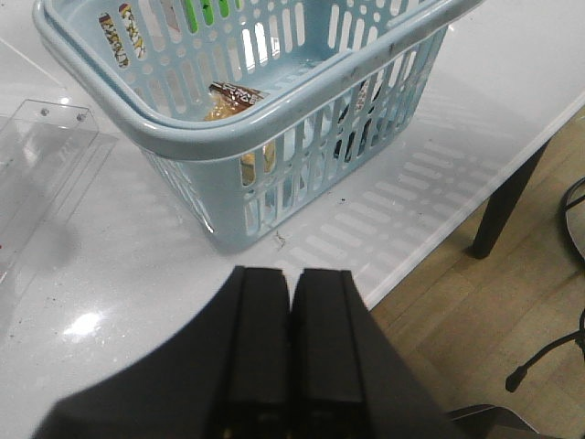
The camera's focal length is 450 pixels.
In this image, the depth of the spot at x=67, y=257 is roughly 0.417m.
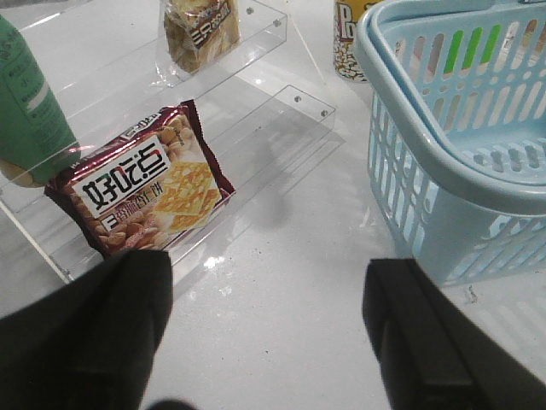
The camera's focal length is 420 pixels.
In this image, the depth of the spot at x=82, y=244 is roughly 0.441m.
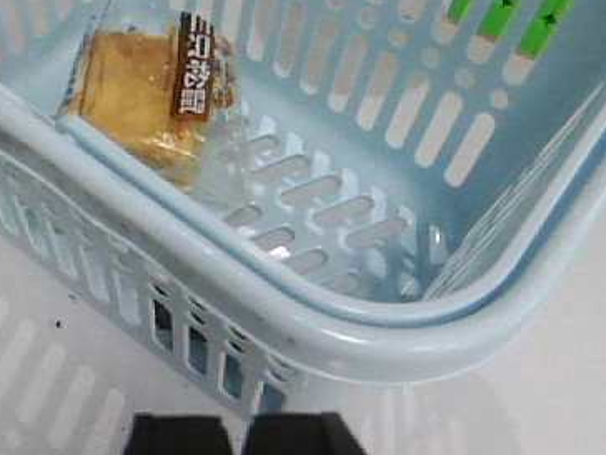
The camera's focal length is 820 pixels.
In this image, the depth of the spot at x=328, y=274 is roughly 0.431m.
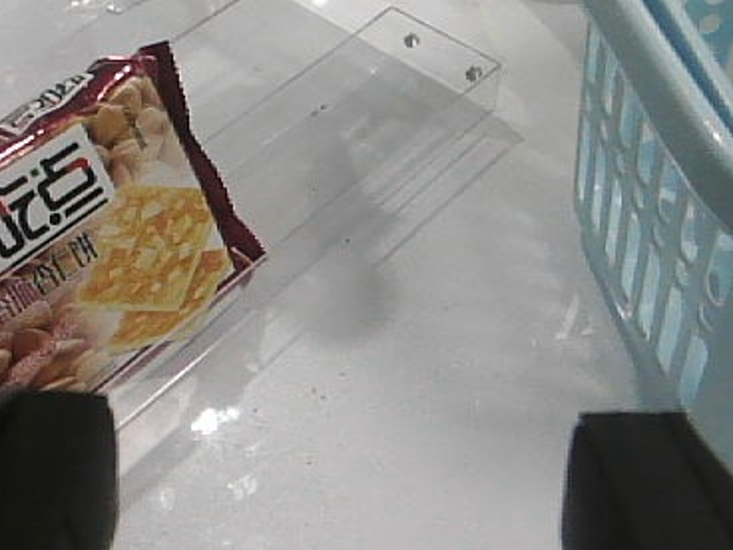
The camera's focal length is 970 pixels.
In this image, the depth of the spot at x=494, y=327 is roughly 0.450m.
